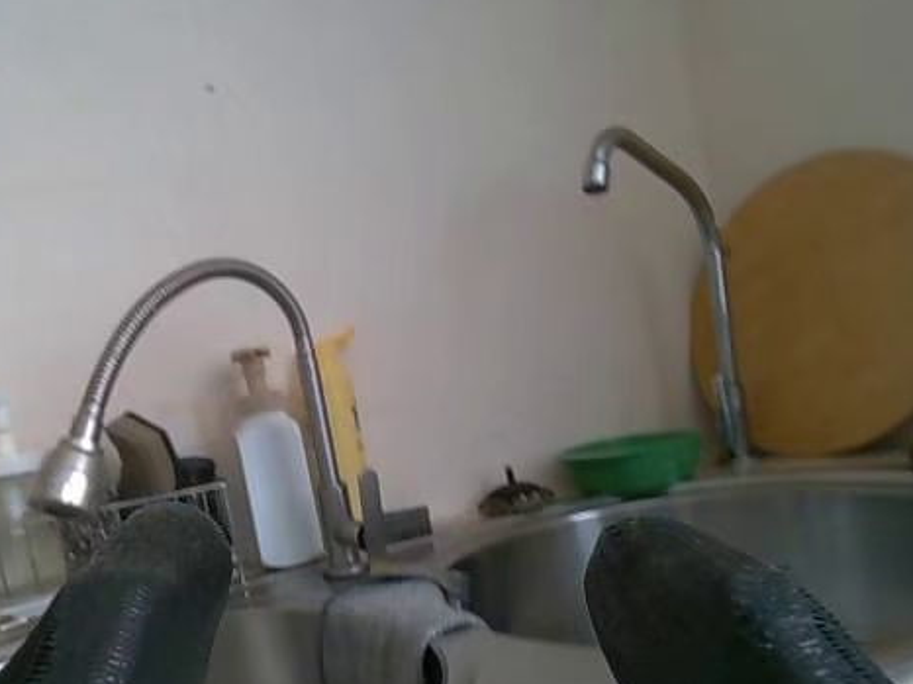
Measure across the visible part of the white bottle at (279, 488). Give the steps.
True size ≈ 19.0 cm
Edge pixels: (250, 349), (295, 564)
Size in the image = √((295 − 250)² + (564 − 349)²) = 220 px
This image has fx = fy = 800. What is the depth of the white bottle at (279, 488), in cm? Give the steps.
Distance from the camera = focal length × true size ÷ size in the image = 800 × 19.0 ÷ 220 = 69.1 cm
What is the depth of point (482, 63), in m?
0.815
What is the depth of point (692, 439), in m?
0.770
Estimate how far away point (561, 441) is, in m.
0.839
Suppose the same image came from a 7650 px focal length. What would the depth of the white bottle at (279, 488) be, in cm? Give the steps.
Distance from the camera = focal length × true size ÷ size in the image = 7650 × 19.0 ÷ 220 = 660.7 cm
